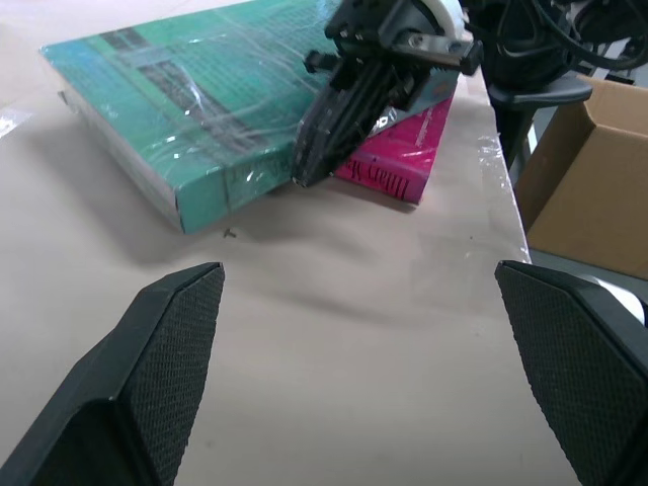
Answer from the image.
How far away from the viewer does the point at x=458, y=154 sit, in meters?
Around 0.302 m.

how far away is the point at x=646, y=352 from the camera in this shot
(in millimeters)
Around 60 mm.

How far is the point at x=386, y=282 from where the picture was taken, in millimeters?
Around 205 mm.

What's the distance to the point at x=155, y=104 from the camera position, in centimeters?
Around 21.9 cm.

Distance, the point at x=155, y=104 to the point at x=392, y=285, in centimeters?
Around 16.3 cm.

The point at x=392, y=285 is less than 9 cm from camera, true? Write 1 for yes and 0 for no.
0

